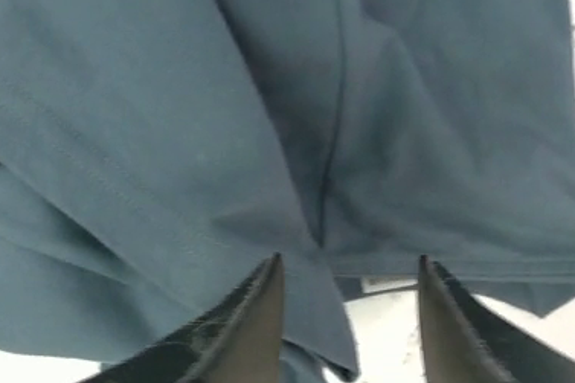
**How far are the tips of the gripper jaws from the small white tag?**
~11.6 cm.

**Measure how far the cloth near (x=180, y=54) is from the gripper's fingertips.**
~8.3 cm.

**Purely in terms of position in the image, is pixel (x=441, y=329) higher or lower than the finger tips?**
Lower.

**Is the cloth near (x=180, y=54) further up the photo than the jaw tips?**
Yes.

